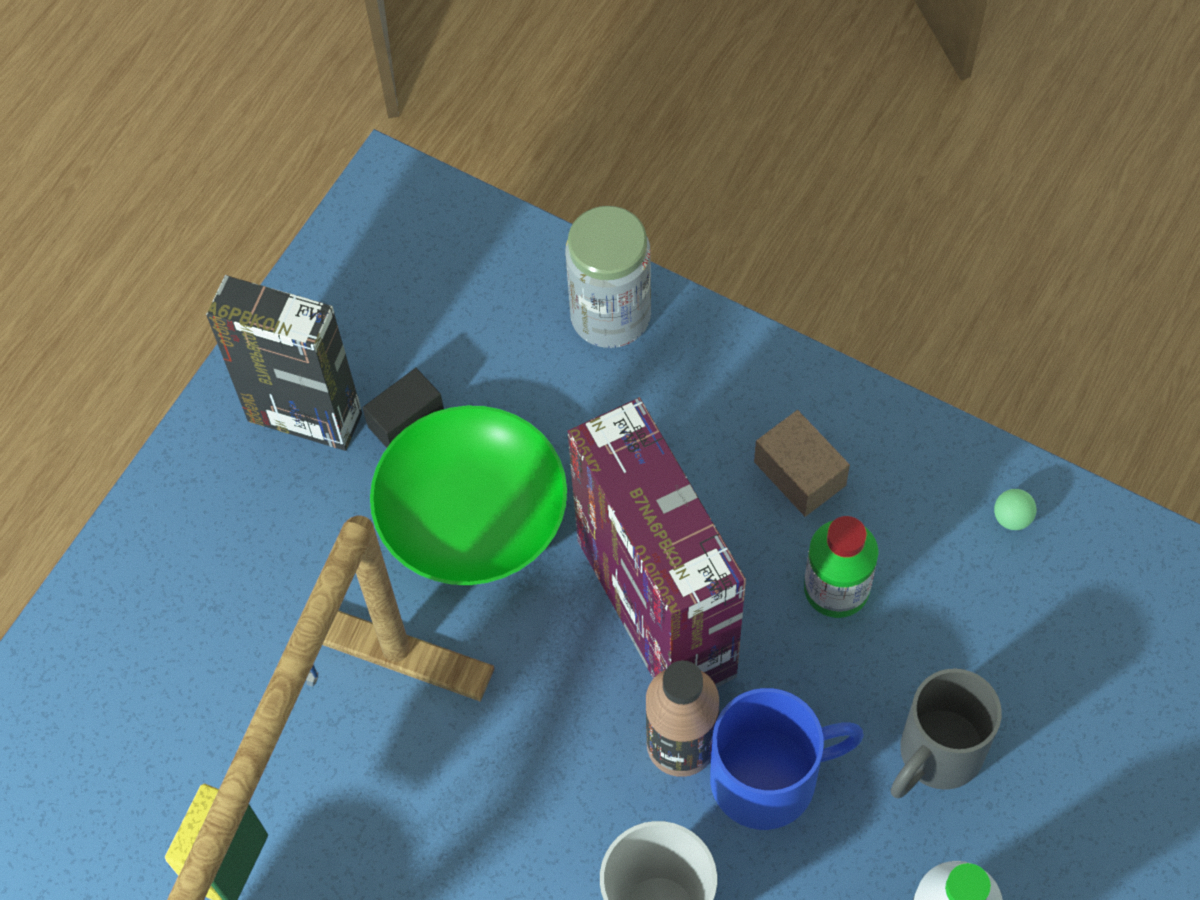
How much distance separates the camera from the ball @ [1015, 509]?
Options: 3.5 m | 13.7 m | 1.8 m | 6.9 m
1.8 m

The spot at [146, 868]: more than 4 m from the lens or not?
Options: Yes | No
No

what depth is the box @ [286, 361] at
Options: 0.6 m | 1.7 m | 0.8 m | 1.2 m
1.7 m

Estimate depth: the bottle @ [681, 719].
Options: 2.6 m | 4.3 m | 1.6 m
1.6 m

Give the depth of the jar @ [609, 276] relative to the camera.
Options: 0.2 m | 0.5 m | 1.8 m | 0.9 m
1.8 m

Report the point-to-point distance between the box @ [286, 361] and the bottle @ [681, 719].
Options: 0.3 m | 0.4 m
0.4 m

